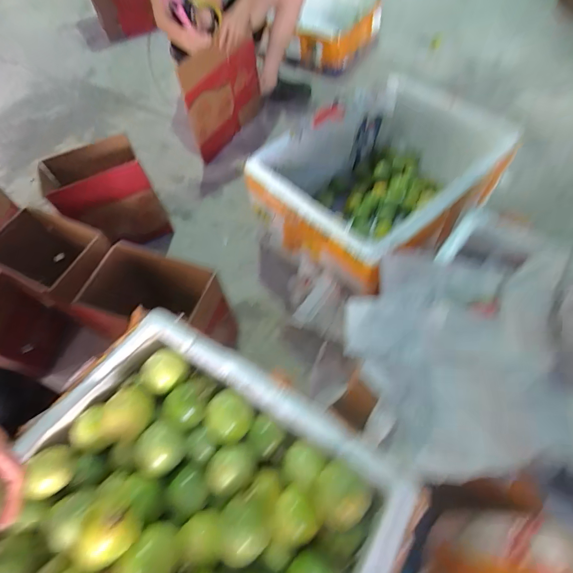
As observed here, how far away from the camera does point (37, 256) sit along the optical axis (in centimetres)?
98.4

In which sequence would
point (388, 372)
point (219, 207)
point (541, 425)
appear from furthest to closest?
point (219, 207), point (388, 372), point (541, 425)

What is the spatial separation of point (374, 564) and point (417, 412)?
0.672ft

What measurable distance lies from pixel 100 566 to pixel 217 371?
23.2 cm

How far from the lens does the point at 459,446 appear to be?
17.98 inches

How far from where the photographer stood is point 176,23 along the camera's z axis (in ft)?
3.665

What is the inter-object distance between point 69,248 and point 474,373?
42.16 inches

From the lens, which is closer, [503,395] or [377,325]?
[503,395]

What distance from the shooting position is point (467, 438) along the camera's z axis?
0.460 metres

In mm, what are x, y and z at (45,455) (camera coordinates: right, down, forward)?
(-306, 215, 440)

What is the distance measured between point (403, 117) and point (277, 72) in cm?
94.5

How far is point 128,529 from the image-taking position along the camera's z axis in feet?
1.226

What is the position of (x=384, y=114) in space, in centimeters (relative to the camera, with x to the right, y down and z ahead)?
(31.4, -55.0, 110.4)

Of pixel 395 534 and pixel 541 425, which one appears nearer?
pixel 395 534

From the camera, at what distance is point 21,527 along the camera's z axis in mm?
428

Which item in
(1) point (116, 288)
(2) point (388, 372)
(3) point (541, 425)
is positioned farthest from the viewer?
(1) point (116, 288)

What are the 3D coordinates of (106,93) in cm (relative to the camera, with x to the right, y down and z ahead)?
(-85.4, -91.8, 164.4)

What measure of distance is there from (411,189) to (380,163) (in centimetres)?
13.5

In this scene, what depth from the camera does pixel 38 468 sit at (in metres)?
0.424

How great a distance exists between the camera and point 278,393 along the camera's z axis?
1.515ft

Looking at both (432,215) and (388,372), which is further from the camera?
(432,215)

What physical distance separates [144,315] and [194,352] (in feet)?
0.352

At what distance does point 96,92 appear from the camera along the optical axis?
5.489ft
